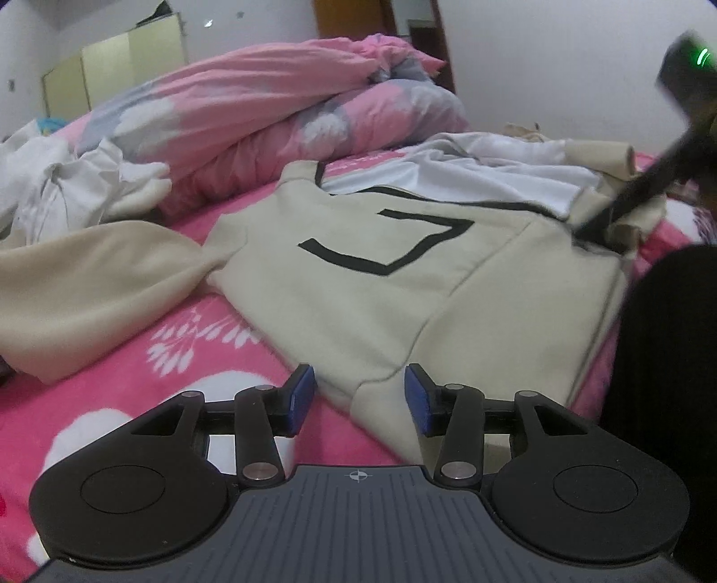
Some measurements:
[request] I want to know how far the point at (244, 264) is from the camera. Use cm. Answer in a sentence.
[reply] As far as I can tell, the point at (244, 264) is 28.7 cm from the camera.
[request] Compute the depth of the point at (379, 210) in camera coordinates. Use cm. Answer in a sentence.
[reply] In this image, the depth of the point at (379, 210) is roughly 37.1 cm.
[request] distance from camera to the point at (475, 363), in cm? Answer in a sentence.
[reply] The range from the camera to the point at (475, 363) is 15.6 cm.
